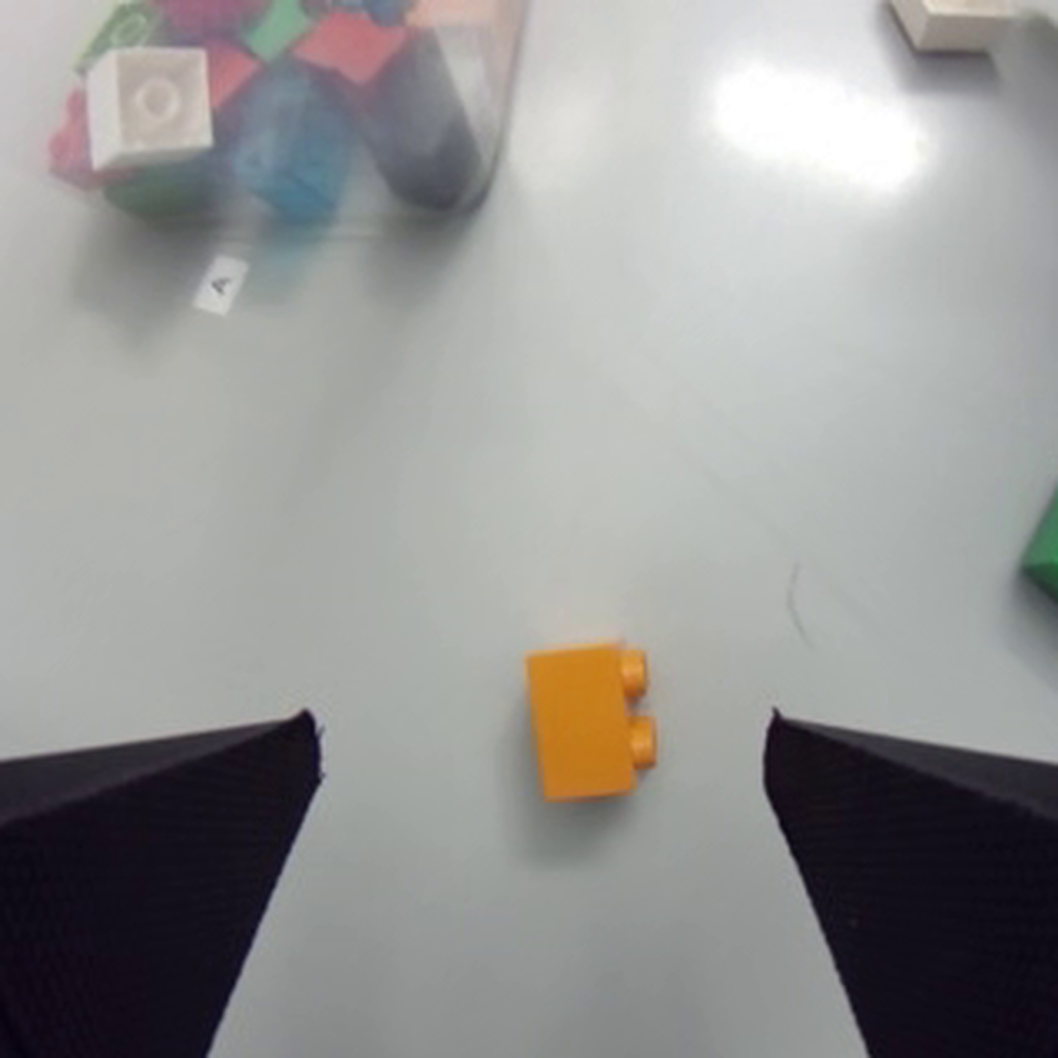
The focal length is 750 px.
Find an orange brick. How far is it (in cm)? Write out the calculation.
Position in the image: (595, 721)
Opposite edges: (582, 644), (600, 796)
Size in pixels = √((600 - 582)² + (796 - 644)²) = 153 px
Physical size ≈ 3.2 cm
Distance from the camera = focal length · physical size / size in pixels = 750 · 3.2 / 153 = 15.7 cm
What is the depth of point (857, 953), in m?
0.08
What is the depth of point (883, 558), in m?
0.17
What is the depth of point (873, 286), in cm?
17.7
